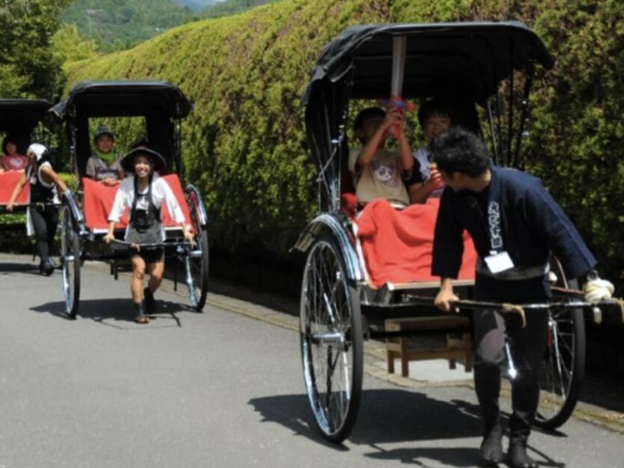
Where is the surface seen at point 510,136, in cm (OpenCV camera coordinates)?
(119, -58, 723)

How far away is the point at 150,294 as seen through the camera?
39.0 feet

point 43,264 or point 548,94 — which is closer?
point 548,94

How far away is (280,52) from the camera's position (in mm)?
12698

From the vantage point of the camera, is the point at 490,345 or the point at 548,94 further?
the point at 548,94

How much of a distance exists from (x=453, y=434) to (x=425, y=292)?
0.81 meters

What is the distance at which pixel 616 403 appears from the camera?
7302 millimetres

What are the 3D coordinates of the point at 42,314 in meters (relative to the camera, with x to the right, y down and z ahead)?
(-2.70, 0.81, 12.06)

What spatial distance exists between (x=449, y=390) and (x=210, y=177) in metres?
7.63

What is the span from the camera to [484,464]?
5.81 m

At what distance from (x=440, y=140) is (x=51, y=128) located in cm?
1297

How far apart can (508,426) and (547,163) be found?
2306 mm

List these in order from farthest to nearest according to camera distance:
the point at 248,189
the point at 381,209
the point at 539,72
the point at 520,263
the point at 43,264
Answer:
the point at 43,264, the point at 248,189, the point at 539,72, the point at 381,209, the point at 520,263

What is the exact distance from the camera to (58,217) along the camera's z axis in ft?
53.3

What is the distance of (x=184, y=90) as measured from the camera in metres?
16.2

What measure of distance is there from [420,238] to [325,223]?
1.76 ft

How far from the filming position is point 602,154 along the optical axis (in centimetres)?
732

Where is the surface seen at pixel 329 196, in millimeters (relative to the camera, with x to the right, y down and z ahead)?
(106, -228, 7249)

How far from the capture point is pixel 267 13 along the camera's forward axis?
14162mm

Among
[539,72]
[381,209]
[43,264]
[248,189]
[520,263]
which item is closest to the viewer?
[520,263]

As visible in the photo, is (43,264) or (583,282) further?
(43,264)

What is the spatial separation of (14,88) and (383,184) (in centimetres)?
1896

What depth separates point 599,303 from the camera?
209 inches
